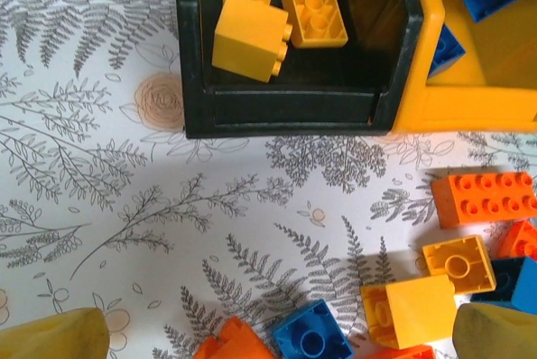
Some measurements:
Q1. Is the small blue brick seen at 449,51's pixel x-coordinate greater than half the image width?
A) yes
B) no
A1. A)

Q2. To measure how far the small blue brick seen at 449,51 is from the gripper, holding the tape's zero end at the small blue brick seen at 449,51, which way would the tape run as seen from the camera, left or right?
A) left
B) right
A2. A)

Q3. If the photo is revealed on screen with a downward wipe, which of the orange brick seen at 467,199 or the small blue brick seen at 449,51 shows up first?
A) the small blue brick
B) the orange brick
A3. A)

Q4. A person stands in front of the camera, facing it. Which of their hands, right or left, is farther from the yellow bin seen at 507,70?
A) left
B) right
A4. B)

